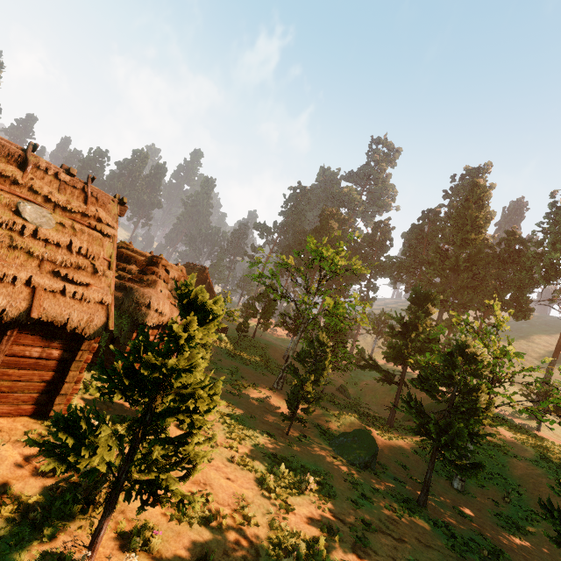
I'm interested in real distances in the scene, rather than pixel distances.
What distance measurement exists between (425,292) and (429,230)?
3053 cm

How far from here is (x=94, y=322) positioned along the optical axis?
30.3 ft

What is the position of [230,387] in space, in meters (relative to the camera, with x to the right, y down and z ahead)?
(-3.66, 7.93, 20.70)

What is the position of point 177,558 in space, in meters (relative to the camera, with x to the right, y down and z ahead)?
(-2.46, 6.64, 6.70)

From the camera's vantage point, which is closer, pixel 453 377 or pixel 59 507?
pixel 59 507

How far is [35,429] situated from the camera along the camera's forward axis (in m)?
8.36

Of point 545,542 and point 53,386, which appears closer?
point 53,386

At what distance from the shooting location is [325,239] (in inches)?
855

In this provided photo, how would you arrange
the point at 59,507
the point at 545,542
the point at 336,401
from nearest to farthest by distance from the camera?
the point at 59,507, the point at 545,542, the point at 336,401

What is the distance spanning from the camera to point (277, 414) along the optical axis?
1905cm

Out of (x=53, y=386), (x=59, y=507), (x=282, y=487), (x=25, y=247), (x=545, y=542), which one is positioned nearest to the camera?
(x=59, y=507)

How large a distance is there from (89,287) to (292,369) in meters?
13.7

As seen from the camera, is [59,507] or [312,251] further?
[312,251]

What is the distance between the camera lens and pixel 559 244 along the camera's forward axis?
34531 millimetres

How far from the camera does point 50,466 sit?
4262mm

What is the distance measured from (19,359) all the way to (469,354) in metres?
18.6

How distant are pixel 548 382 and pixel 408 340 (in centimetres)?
930

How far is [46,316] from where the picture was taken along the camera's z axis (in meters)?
8.24

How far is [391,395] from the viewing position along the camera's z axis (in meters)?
33.4

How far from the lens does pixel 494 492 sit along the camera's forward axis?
1839 centimetres

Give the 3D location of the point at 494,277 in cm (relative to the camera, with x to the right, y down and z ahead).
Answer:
(2982, -43, 3903)

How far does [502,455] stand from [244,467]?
21.3m

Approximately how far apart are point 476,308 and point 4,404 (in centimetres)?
4727
